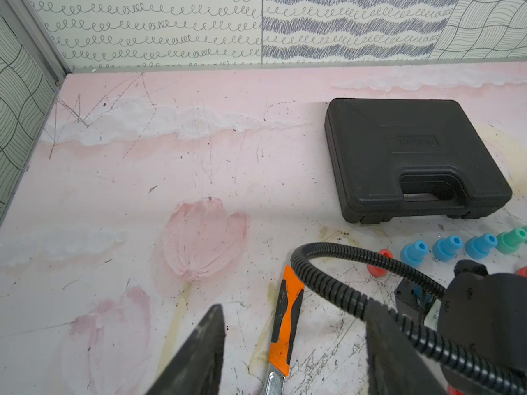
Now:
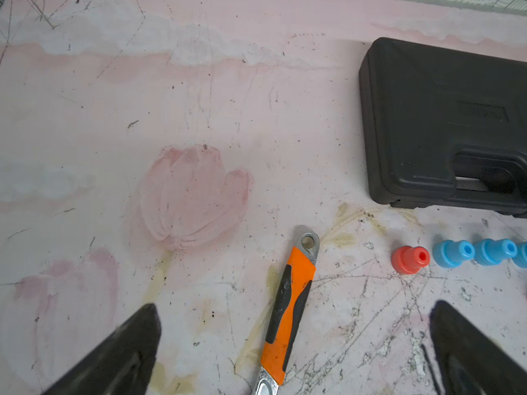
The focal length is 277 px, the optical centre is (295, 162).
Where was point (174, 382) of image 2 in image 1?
hidden
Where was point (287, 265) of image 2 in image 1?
[283, 280]
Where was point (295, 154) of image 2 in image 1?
[281, 194]
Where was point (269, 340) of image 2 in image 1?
[274, 341]
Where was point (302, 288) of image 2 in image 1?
[296, 296]
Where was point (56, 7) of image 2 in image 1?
[88, 111]
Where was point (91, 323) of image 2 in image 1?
[132, 347]
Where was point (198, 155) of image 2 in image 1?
[205, 206]
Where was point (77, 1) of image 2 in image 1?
[104, 104]
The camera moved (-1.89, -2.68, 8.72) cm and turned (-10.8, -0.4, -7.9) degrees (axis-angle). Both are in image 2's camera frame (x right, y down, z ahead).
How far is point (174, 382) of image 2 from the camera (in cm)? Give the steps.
Match in image 1: hidden, so can't triangulate
Depth ≈ 22.4 cm
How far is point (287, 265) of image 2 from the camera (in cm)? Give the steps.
Match in image 1: (283, 280)
Lens distortion: small, but non-square pixels can throw off triangulation
Depth ≈ 26.2 cm
